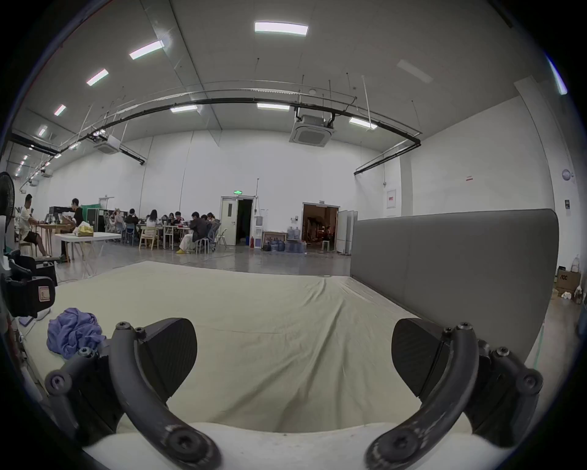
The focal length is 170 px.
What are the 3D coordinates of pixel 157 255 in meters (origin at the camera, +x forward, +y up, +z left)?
(3.516, -0.530, 3.446)

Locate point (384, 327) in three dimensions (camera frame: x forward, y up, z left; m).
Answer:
(0.610, -0.394, -0.387)

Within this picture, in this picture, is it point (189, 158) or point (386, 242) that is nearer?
point (386, 242)

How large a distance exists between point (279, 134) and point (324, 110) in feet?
14.414

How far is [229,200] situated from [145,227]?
11.976 ft

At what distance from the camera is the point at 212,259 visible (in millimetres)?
4150

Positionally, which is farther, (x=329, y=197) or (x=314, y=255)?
(x=329, y=197)

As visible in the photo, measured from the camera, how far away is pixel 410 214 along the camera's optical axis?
21.926 ft

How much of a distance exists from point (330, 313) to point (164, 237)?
5659mm

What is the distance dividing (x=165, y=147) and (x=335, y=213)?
8939mm

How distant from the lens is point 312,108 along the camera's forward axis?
3.193 meters

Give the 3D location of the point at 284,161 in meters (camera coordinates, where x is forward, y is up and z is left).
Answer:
(7.129, 3.201, 0.404)

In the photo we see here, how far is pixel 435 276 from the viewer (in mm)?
593

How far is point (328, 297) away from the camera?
98.1 cm

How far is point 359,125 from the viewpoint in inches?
231.62

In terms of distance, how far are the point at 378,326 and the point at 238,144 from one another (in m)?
8.057

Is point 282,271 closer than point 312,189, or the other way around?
point 282,271

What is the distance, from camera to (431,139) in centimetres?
513.2

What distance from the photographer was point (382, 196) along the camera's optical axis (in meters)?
7.904

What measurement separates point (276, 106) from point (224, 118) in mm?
2405

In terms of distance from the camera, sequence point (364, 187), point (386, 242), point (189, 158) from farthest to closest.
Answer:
point (364, 187) → point (189, 158) → point (386, 242)

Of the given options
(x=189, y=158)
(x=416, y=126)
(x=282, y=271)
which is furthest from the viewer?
(x=189, y=158)

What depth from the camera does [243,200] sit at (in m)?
7.127
